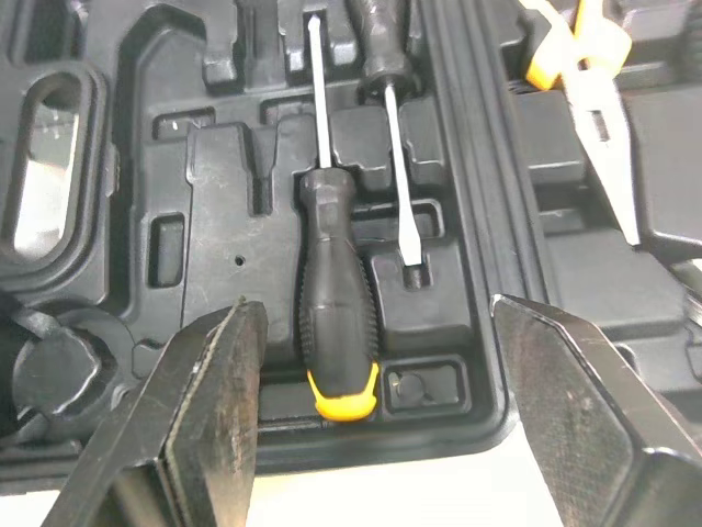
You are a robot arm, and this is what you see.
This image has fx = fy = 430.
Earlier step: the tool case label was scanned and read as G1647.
<question>I need the actual distance from point (677,277) to the screwdriver at (335,318), not the on-screen one. Answer in a sentence.</question>
<answer>It's about 10.8cm.</answer>
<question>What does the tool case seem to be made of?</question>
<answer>Black plastic</answer>
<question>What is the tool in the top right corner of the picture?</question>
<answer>It looks like a pair of pliers with yellow-orange handles.</answer>
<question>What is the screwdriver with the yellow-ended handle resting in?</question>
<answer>It is resting in a black molded tool case.</answer>
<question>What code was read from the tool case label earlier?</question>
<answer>The label was read as G1647.</answer>
